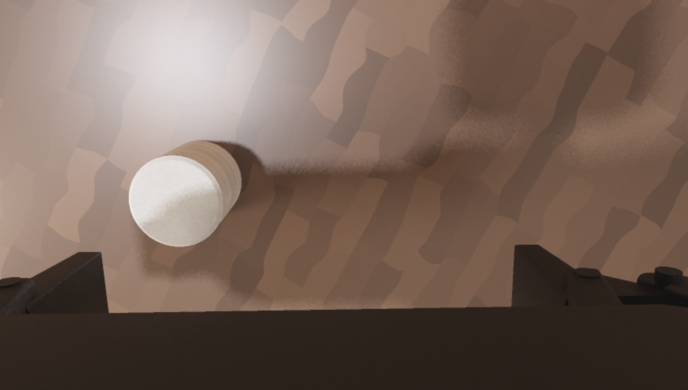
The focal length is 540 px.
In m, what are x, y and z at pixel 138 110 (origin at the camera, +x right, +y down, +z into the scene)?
(-0.064, -0.026, 0.167)

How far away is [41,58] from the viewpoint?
163 millimetres

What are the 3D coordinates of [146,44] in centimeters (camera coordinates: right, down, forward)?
(-6.0, -4.5, 16.2)

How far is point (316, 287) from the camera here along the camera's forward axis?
18.2 cm

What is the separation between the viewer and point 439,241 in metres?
0.18

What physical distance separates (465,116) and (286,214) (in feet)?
0.21

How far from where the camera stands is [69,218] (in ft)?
0.58

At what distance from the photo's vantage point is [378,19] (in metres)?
0.16

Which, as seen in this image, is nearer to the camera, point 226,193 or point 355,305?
point 226,193

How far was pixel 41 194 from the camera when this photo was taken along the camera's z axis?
17.4 cm

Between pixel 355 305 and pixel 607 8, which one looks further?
pixel 355 305

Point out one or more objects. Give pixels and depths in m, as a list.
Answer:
- cylinder [185,192]: 0.144 m

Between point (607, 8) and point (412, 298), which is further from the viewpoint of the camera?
point (412, 298)

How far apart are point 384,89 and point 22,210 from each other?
12.3 cm

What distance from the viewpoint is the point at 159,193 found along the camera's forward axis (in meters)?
0.14

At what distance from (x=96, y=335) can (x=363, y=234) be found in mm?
121

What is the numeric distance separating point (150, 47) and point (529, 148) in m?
0.12

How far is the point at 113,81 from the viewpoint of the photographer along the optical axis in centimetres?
16.5
